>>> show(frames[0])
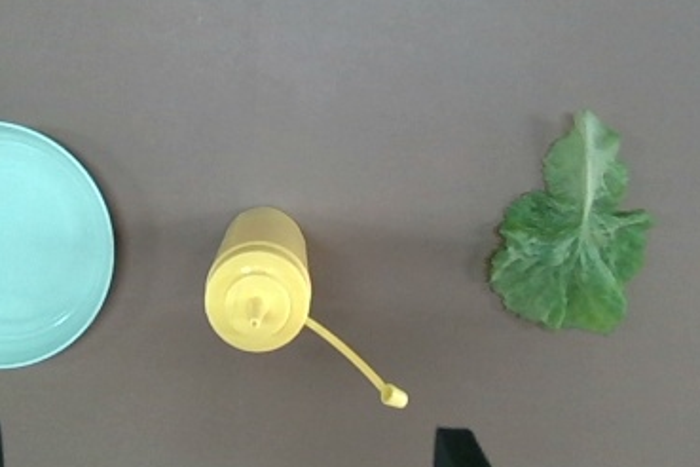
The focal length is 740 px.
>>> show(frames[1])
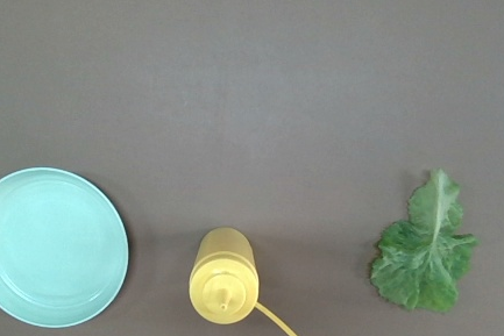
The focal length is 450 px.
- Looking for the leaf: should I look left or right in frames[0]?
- Right
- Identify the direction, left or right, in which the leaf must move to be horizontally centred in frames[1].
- Left
